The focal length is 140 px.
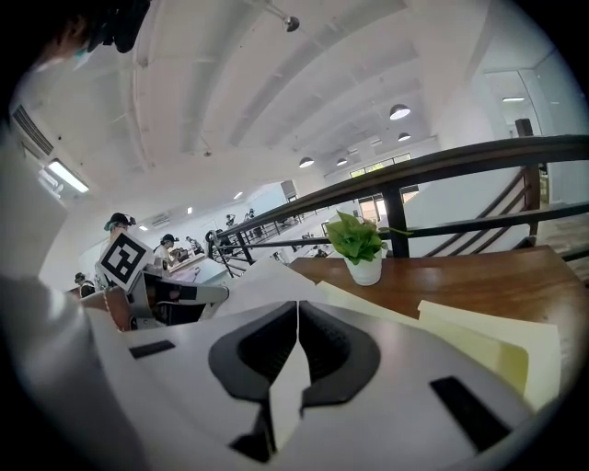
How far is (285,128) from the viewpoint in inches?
146.60

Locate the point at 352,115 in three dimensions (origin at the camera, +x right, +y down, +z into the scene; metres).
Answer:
(1.763, -3.831, 3.504)

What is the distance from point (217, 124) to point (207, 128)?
0.262 metres

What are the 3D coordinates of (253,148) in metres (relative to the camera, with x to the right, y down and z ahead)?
(-1.511, -2.926, 4.190)

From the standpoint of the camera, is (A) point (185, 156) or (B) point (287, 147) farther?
(B) point (287, 147)

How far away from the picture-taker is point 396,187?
373 millimetres

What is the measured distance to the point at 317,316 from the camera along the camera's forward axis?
81 mm

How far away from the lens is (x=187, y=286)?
0.151 meters

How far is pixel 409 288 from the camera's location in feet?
0.881

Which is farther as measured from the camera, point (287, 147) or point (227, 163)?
point (287, 147)

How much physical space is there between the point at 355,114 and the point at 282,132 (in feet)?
7.977

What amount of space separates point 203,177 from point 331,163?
5086 mm

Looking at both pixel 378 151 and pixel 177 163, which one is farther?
pixel 378 151

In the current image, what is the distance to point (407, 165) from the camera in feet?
1.057

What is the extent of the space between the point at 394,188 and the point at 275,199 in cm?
538.7

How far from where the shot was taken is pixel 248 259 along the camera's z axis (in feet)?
4.916

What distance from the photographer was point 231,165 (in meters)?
3.994
